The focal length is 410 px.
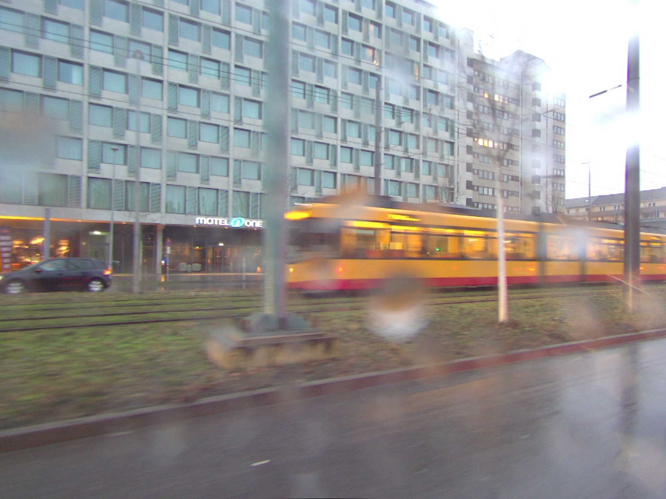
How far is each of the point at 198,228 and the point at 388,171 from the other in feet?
71.9

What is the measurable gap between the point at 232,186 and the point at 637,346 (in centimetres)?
3446

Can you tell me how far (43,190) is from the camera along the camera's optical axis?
30.6 m

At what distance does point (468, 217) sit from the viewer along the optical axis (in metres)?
16.7

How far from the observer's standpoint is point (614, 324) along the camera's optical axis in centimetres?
835

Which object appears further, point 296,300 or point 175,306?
point 296,300

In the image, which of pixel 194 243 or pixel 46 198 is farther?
pixel 194 243

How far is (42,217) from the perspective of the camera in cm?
2923

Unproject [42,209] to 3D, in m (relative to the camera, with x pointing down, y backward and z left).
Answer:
(-2.85, -30.17, 21.51)

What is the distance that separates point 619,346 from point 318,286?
8.65 m

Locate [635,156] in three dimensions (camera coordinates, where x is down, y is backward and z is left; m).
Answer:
(-2.28, -10.53, -7.70)

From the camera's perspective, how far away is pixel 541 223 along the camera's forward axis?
19314mm

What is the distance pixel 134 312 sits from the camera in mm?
8724

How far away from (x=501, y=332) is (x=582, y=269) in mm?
16823

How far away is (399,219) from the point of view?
1479 cm

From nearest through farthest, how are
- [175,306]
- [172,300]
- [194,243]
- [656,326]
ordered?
[656,326]
[175,306]
[172,300]
[194,243]

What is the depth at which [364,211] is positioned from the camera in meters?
14.0

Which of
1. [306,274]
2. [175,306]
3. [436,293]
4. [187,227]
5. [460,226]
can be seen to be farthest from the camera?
[187,227]

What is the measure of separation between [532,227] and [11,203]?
33953mm

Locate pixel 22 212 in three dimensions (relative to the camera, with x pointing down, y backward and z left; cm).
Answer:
(-256, -2964, 2257)

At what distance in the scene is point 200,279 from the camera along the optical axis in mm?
29952

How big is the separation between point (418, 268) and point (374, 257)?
2.05 meters
